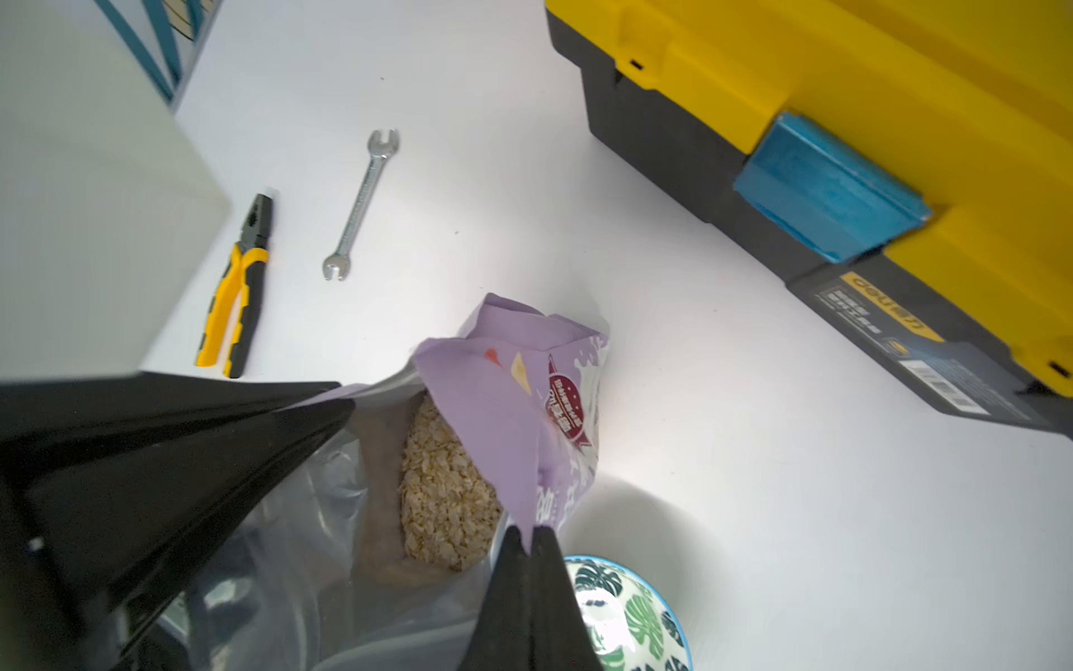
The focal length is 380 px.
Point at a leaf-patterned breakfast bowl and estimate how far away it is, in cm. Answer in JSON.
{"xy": [631, 623], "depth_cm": 28.3}
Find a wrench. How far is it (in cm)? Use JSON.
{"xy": [381, 150], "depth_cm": 37.3}
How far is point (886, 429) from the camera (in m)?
0.266
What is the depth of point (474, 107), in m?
0.361
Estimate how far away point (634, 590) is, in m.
0.276
